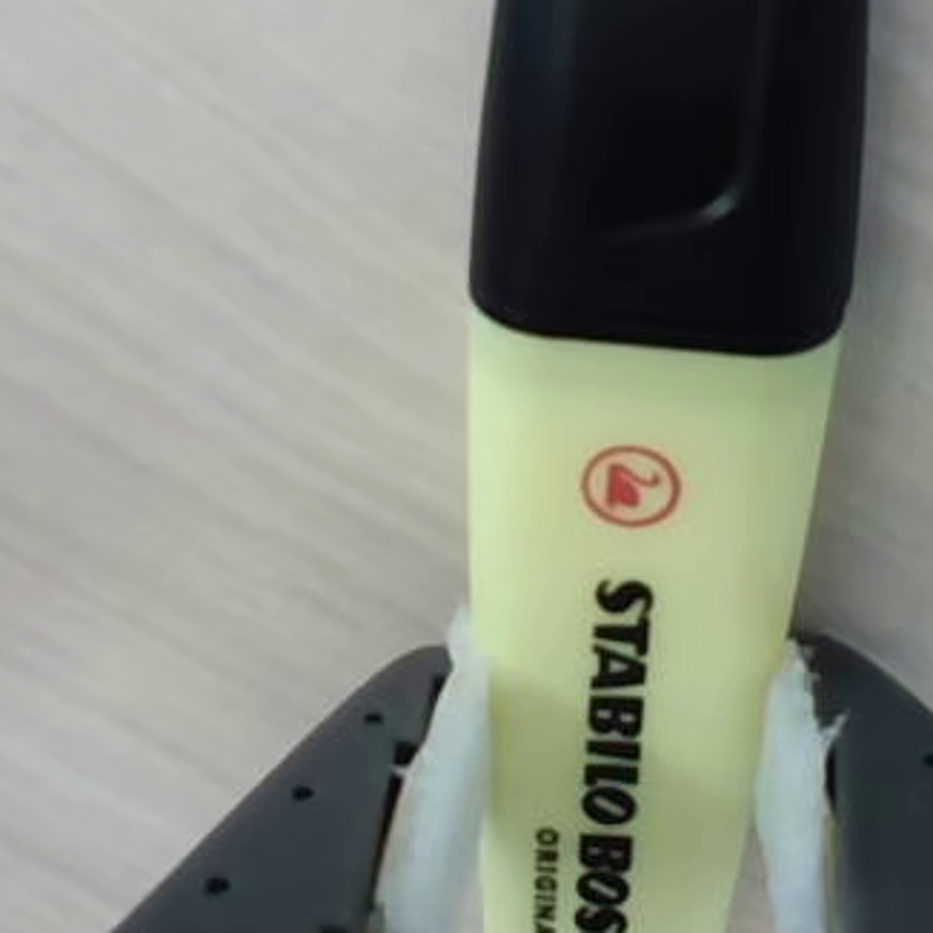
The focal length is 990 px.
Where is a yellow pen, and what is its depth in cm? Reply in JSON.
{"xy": [679, 32], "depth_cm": 8.3}
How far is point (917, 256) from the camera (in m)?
0.10
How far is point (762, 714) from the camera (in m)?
0.11
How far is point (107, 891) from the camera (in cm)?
15.8
